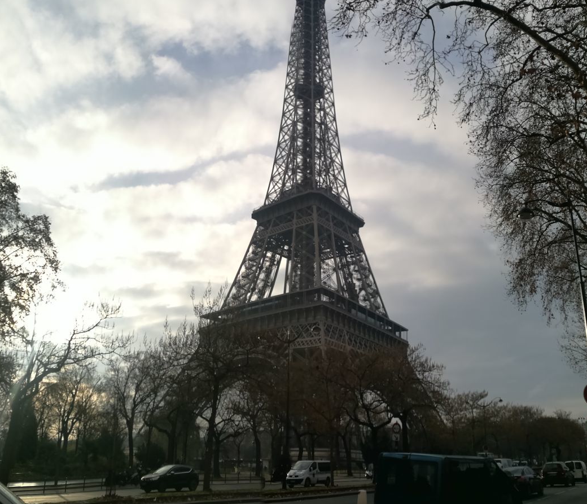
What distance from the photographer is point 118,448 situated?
47672 millimetres

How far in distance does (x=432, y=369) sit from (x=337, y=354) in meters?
8.65

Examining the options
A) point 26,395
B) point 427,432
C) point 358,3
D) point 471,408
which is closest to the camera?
point 358,3

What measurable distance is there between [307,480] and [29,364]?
57.6 feet

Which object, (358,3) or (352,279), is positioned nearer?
(358,3)

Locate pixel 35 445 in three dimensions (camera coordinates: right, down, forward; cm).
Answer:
(-2187, 1638, 4547)

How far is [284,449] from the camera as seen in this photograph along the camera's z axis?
4247cm

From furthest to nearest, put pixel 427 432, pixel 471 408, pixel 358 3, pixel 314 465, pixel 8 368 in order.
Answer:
1. pixel 471 408
2. pixel 427 432
3. pixel 314 465
4. pixel 8 368
5. pixel 358 3

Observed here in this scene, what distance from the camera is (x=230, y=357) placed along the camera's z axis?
30.0 metres

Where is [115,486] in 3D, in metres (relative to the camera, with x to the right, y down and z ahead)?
(-12.31, 16.24, 37.24)

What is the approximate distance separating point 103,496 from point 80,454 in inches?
1288

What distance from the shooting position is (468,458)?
10.4 metres

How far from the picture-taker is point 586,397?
43.2 ft

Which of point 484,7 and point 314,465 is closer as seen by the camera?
point 484,7

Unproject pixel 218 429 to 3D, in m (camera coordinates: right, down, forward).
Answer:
(-7.10, 16.80, 50.36)

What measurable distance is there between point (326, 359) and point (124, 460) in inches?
827

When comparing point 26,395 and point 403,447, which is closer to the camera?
point 26,395

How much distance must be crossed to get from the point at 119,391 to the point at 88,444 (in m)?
7.11

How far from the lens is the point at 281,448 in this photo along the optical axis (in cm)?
4989

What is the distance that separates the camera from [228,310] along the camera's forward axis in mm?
34250

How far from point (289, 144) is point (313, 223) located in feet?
54.4

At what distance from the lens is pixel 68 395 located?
5061 centimetres

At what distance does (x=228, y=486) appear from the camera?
118ft
